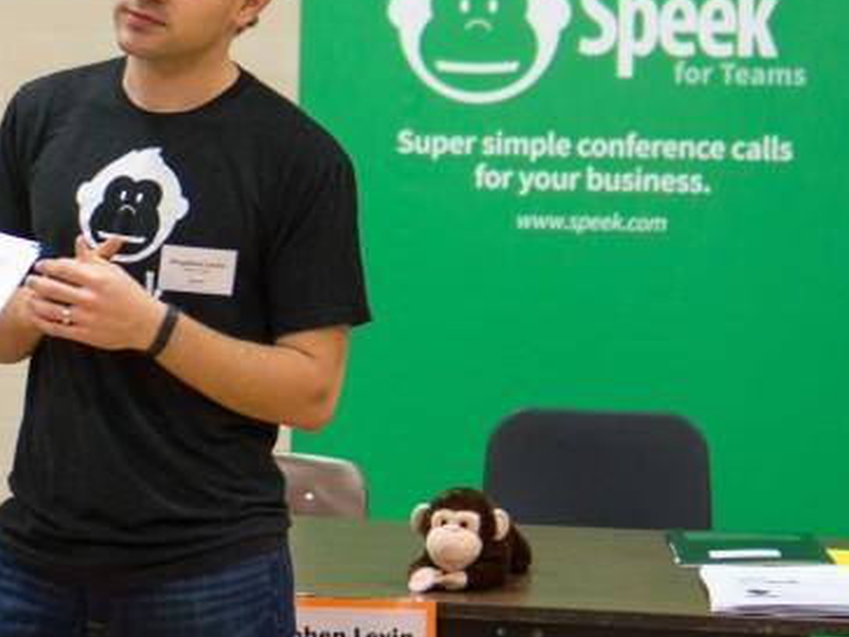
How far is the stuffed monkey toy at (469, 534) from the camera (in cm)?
319.1
